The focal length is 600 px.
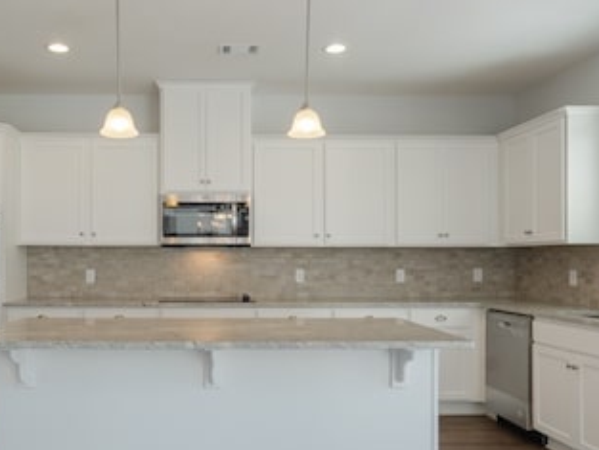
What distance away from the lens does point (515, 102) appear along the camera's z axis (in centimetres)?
593

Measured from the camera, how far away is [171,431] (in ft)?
8.94

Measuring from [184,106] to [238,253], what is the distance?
4.45ft

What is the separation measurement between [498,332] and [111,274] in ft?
10.6

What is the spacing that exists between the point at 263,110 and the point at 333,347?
333 centimetres

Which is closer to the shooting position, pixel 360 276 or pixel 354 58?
pixel 354 58

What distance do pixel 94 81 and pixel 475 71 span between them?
3046 millimetres

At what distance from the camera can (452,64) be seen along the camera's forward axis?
486 cm

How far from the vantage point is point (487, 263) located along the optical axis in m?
5.74

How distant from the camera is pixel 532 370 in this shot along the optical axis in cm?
430

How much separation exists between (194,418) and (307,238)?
8.69 ft

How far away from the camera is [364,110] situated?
5683 mm

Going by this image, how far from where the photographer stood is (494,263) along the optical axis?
5.75 meters

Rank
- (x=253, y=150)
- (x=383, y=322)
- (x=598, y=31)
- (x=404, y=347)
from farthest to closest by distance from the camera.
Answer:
(x=253, y=150) → (x=598, y=31) → (x=383, y=322) → (x=404, y=347)

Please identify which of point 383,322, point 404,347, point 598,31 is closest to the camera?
point 404,347

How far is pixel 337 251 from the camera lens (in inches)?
218

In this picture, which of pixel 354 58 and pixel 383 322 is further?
pixel 354 58

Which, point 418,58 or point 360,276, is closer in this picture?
point 418,58

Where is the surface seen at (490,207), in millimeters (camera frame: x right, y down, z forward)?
(1600, -126, 5454)

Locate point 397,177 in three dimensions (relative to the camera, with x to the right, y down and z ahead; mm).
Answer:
(805, -391, 5375)

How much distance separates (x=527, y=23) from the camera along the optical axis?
413 centimetres

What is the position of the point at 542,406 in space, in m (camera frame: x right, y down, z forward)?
(1.58, 1.22, 4.16)

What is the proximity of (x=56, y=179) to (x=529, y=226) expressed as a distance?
3.84m
